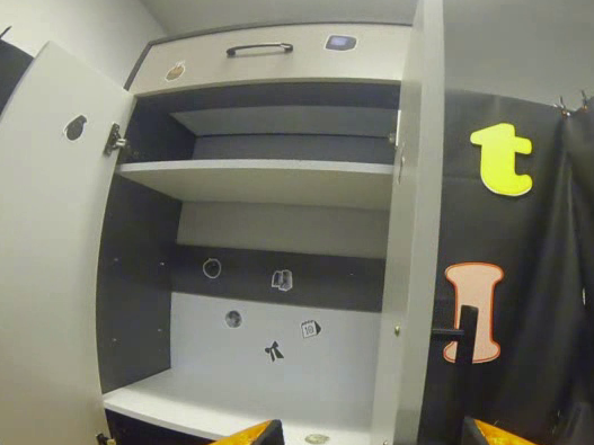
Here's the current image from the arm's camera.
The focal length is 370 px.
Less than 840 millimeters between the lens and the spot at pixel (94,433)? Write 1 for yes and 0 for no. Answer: 1
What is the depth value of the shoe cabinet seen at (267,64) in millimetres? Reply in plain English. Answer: Around 530 millimeters.
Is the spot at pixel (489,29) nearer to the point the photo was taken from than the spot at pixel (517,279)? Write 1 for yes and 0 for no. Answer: 0
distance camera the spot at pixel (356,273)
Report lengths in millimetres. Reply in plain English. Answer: Close to 689 millimeters.
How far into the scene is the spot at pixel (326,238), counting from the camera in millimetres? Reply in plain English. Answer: 713 millimeters from the camera.
